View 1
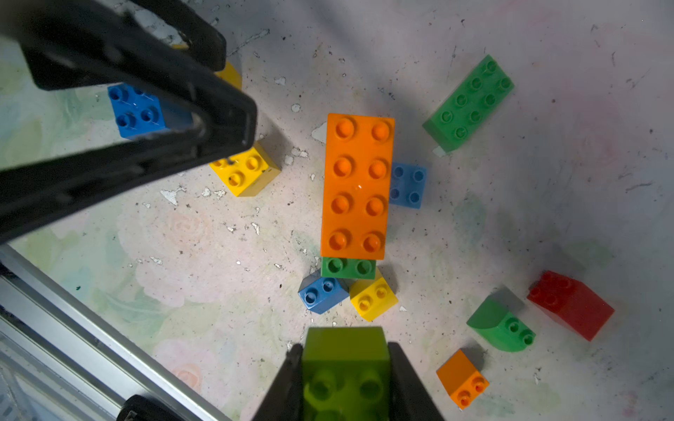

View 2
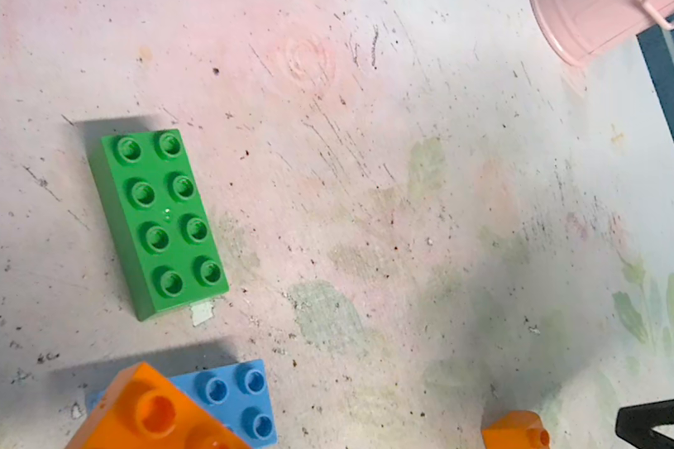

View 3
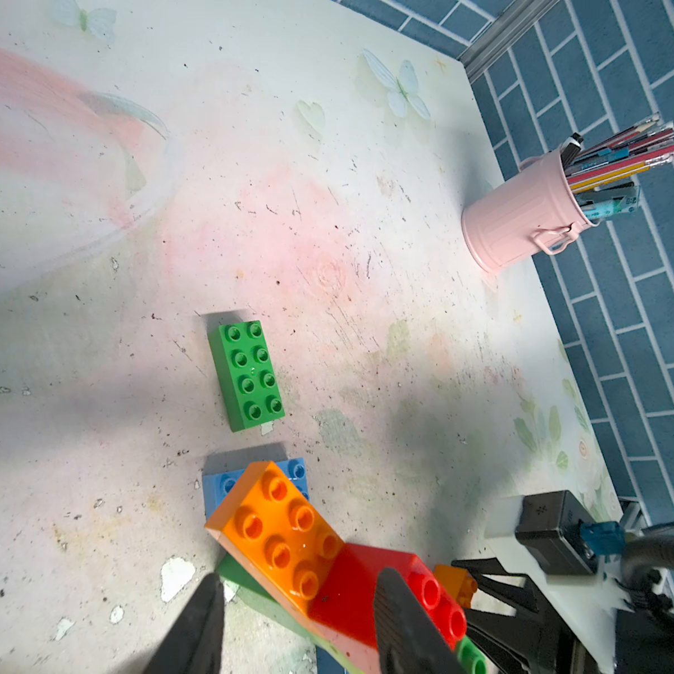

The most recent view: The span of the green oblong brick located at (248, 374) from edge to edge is 0.036 m.
